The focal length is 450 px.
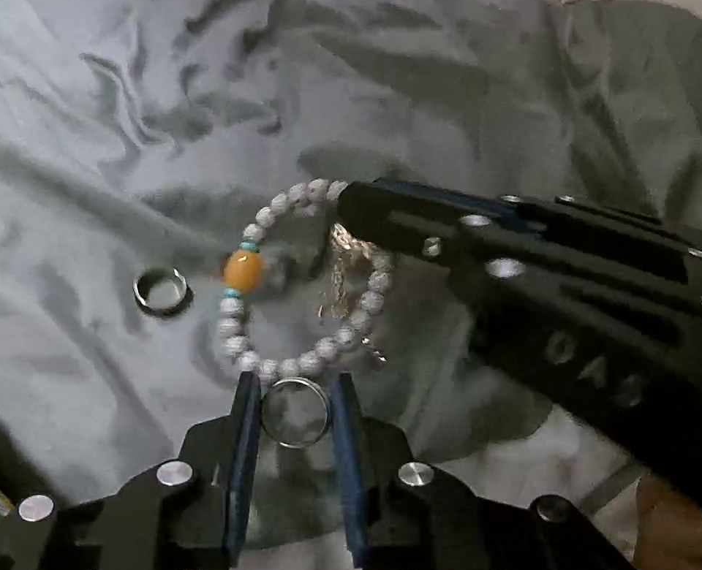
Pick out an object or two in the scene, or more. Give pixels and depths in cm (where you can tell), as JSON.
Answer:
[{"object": "ring", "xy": [294, 413]}, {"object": "rumpled grey duvet", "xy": [9, 88], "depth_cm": 17.4}, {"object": "bead bracelet", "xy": [272, 278]}]

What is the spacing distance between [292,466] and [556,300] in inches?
4.07

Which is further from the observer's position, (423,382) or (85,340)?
(423,382)

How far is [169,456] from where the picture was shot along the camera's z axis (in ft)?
0.424

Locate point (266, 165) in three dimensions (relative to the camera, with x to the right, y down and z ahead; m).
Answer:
(-0.037, -0.053, 0.192)

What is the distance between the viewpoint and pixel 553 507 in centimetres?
7.1

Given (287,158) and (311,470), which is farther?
(287,158)

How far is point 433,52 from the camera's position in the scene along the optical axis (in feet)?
0.897

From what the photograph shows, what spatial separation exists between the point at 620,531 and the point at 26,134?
1.023 feet

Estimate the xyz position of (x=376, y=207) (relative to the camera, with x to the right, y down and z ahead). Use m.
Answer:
(0.008, -0.023, 0.131)

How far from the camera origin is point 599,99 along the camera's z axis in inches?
11.66

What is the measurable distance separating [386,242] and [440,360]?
5.9 cm

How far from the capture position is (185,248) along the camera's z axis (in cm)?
16.6

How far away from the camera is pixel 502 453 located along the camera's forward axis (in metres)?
0.155

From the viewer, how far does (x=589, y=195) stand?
230mm

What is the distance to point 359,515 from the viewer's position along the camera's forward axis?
74 millimetres

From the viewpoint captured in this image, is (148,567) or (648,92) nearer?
(148,567)

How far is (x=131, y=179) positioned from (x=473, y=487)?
0.600 feet
